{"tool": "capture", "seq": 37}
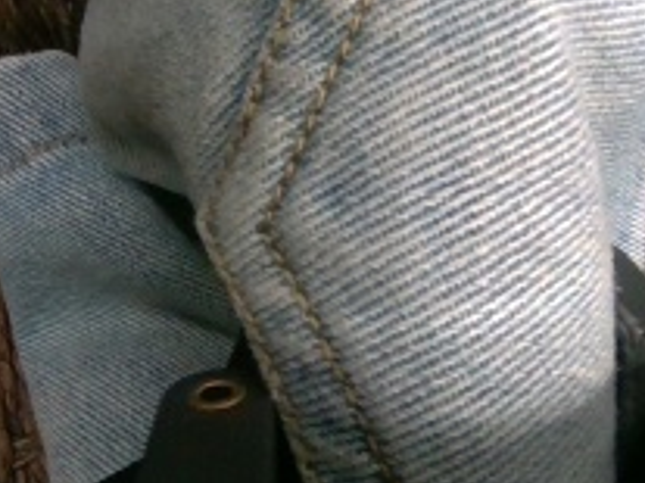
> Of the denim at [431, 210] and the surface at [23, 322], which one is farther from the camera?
The surface at [23, 322]
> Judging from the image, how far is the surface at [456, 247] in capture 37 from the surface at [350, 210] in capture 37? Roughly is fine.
About 1 cm
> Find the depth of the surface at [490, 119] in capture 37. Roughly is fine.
About 6 cm
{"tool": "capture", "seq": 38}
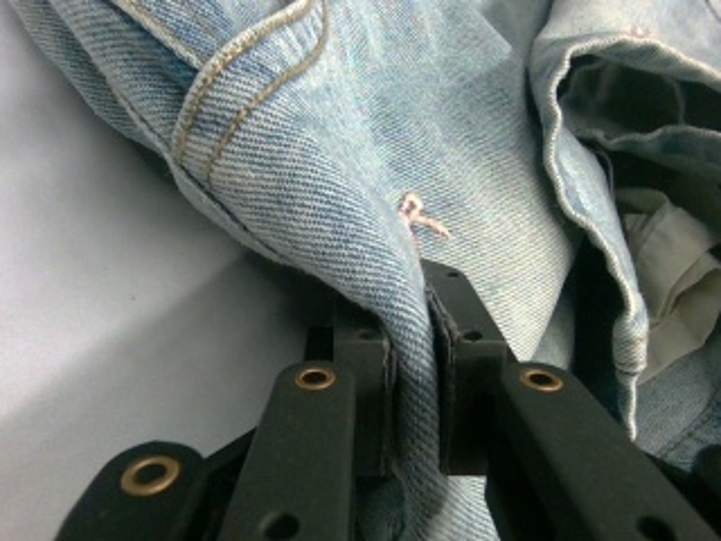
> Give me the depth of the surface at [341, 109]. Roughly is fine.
About 10 cm
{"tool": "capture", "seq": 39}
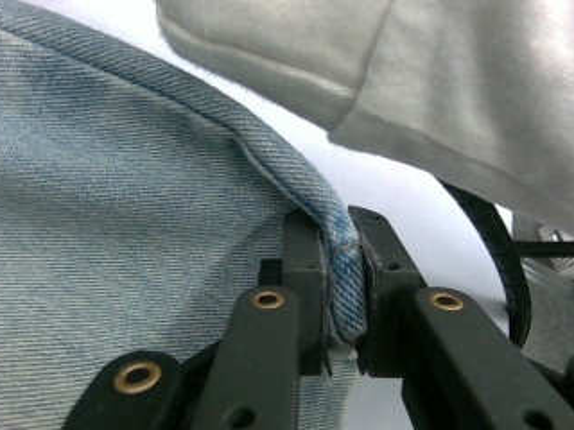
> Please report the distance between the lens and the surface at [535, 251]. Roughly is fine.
About 119 cm
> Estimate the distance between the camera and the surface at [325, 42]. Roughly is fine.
About 10 cm
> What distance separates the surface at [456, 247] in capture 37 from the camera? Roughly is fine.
About 6 cm
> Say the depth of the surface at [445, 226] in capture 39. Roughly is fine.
About 22 cm
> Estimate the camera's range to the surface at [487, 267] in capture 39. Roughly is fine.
About 21 cm
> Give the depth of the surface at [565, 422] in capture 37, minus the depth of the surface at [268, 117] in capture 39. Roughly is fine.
-15 cm
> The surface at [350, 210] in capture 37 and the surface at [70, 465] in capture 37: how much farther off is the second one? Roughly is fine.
About 4 cm
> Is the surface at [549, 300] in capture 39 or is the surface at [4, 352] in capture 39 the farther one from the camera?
The surface at [549, 300] in capture 39
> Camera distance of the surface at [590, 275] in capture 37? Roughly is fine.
About 7 cm
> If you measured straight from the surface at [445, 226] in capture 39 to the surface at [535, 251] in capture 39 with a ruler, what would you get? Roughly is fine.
About 120 cm
